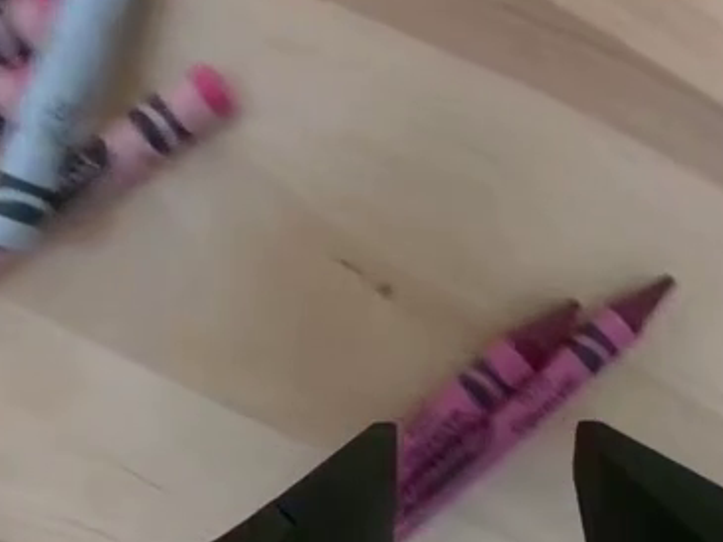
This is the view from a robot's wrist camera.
<question>how far do the fingers have to go forward to get to the magenta crayon near (x=609, y=331)
Give it in millimeters. Leave out the unit.</question>
<answer>12</answer>
<question>Quick check: fingertips to the pinkish-red crayon near (x=472, y=396), along the approach axis, how far, in millimeters? Leave out the unit.</question>
<answer>11</answer>
<question>In the wrist camera's image, what's the vertical gap between the pinkish-red crayon near (x=472, y=396) and the gripper's pointing direction, in millimeters? Leave out the unit. Count down as positive.</question>
<answer>-3</answer>
<question>Please report the left/right offset of the magenta crayon near (x=609, y=331) from the gripper. Give it in millimeters. Leave out the unit. Count left as positive.</question>
<answer>-21</answer>
<question>Please report the left/right offset of the pinkish-red crayon near (x=472, y=396) from the gripper. Give it in millimeters. Leave out the unit. Use signs: + is left.</question>
<answer>3</answer>
<question>In the end effector's frame, what's the up/down move from the current aim to the magenta crayon near (x=609, y=331), in millimeters? Leave out the unit. Count down as positive.</question>
<answer>-16</answer>
